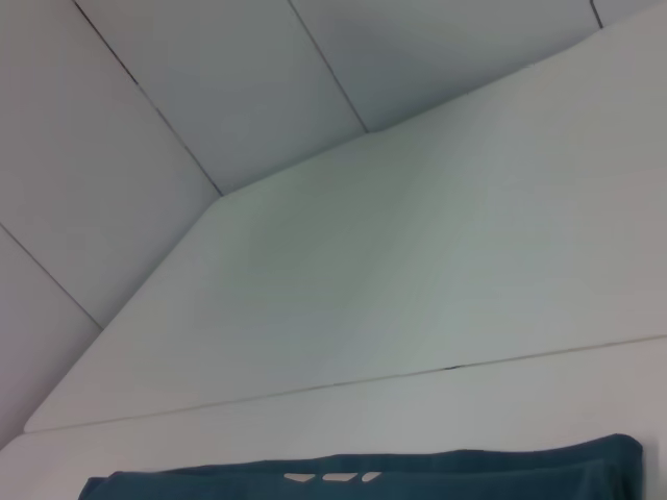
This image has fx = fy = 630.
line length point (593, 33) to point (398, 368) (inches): 22.8
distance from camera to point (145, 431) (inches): 26.7
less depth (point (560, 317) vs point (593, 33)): point (560, 317)
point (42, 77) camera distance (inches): 41.5
